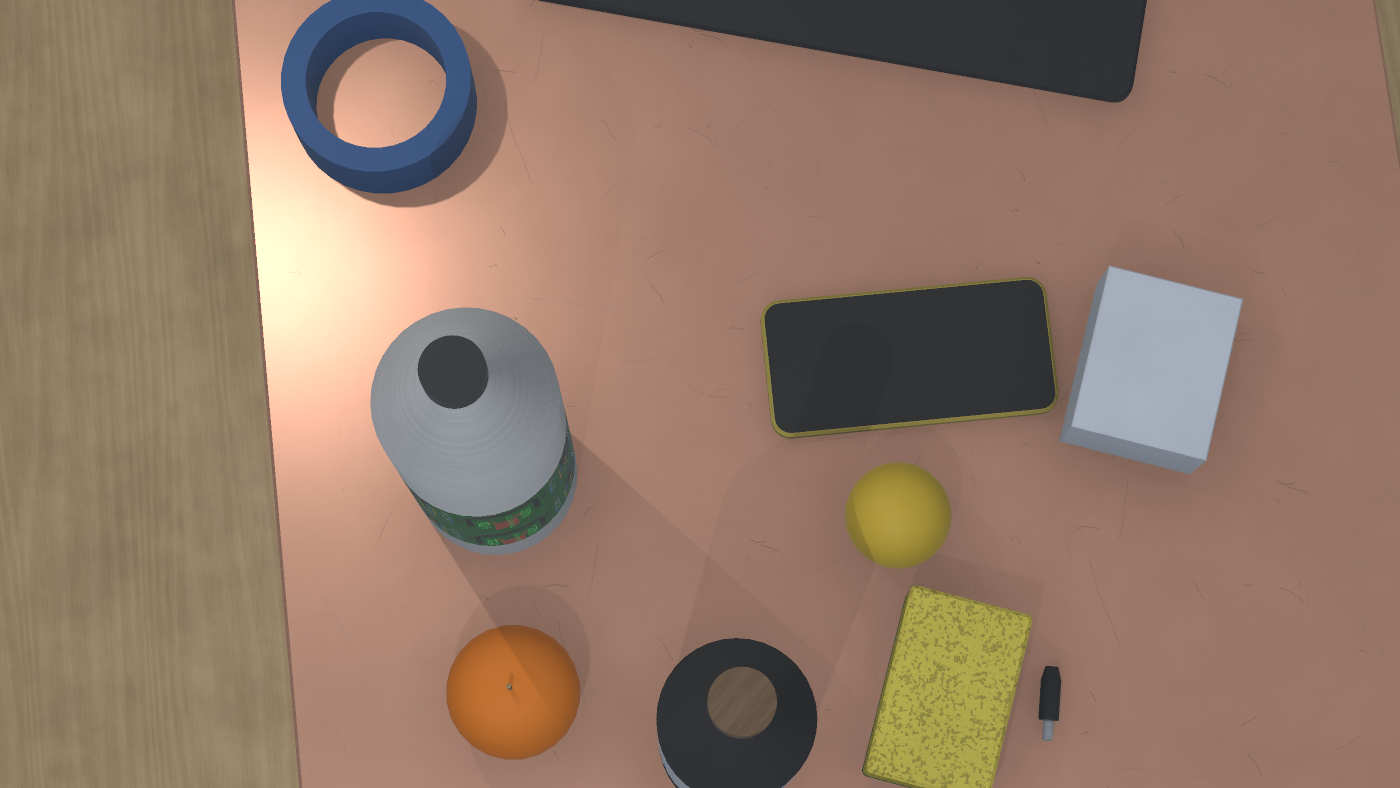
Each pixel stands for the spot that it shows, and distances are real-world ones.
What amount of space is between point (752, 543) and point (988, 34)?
0.313 metres

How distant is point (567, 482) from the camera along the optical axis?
1481 millimetres

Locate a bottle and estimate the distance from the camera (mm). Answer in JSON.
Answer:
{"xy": [735, 717], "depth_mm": 1232}

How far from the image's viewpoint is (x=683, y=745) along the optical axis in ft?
4.339

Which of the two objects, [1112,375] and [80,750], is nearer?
[1112,375]

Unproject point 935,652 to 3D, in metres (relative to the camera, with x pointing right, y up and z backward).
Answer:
(0.124, -0.136, -1.500)

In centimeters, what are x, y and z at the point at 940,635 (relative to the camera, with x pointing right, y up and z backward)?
(12.6, -12.7, -150.1)

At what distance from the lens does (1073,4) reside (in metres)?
1.591

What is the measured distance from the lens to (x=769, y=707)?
1233 mm

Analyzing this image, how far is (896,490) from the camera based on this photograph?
1.498 meters

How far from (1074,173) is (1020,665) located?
11.07 inches

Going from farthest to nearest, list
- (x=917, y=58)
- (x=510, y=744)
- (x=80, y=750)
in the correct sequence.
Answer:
(x=80, y=750) → (x=917, y=58) → (x=510, y=744)

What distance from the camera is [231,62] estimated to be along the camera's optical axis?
2258 mm

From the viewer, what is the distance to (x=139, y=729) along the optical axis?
216.5 cm

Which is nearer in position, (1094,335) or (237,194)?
(1094,335)

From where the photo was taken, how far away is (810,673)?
153.6 centimetres

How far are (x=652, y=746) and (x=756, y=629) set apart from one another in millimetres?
84

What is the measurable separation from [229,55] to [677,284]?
0.802 metres
